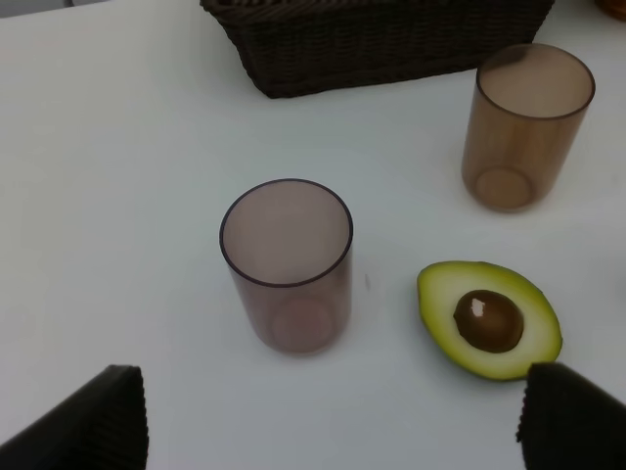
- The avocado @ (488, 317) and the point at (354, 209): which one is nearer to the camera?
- The avocado @ (488, 317), by the look of it.
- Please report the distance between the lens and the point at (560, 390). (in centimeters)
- It's 10.2 centimeters away.
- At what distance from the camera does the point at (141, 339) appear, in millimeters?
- Around 397 millimeters.
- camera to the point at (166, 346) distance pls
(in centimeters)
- It's 39.3 centimeters away.
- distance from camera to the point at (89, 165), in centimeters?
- Approximately 48.9 centimeters.
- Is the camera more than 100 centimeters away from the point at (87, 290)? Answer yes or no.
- no
